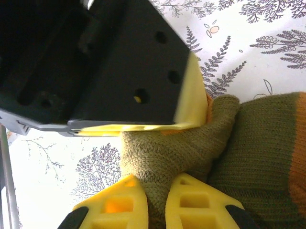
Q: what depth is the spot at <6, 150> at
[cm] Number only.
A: 24.6
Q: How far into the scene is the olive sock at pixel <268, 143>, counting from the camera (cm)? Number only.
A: 8.3
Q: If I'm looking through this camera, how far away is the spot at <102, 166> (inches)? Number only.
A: 5.9
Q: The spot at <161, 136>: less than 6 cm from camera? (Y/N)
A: N
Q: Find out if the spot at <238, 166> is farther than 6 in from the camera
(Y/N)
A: N
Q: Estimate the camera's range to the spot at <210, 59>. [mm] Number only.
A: 140
